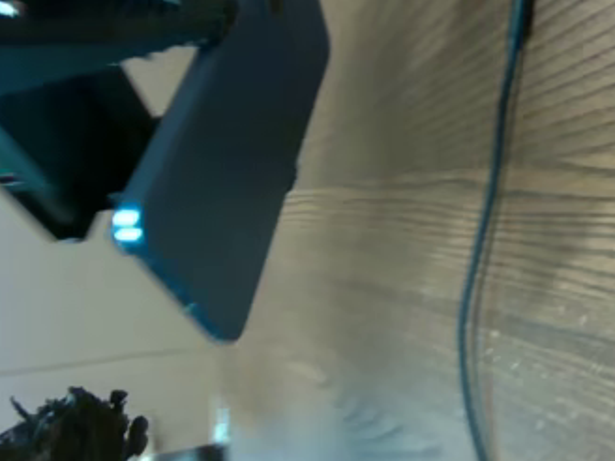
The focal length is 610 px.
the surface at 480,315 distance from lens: 30.8cm
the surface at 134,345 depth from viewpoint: 91.6cm
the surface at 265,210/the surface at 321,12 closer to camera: The surface at 265,210
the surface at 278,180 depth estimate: 24.0cm
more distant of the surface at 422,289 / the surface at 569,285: The surface at 422,289
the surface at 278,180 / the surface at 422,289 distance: 15.9cm
